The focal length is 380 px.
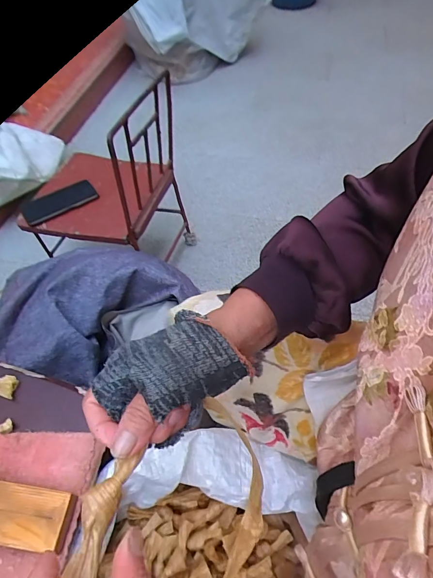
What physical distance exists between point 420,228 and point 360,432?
124 mm

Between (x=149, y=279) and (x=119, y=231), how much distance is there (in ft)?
0.854

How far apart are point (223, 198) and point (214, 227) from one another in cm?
13.1

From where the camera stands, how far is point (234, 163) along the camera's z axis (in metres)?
1.383

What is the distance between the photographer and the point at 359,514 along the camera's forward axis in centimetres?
17.7

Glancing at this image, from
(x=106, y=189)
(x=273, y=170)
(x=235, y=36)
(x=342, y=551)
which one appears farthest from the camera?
(x=235, y=36)

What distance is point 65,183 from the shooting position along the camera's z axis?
0.956 metres

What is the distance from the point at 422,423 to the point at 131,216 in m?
0.713

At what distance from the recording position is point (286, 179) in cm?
131.3

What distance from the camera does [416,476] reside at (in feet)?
0.490

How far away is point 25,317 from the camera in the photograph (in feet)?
1.972

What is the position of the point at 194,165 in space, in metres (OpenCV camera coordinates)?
(-0.082, -0.456, 1.400)

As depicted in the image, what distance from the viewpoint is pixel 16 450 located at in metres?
0.372

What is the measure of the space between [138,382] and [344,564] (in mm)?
190

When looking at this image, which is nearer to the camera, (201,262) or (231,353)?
(231,353)

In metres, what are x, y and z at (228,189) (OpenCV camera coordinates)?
(0.042, -0.337, 1.280)

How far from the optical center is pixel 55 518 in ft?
1.061

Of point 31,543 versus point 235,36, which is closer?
point 31,543

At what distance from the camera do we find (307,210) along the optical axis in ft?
4.035

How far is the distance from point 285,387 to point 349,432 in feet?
0.262

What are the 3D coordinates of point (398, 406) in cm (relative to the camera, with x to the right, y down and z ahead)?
(10.0, 6.5, 20.9)

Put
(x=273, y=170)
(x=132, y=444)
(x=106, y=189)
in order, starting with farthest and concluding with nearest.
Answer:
(x=273, y=170) → (x=106, y=189) → (x=132, y=444)

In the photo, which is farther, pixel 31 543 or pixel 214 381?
pixel 31 543
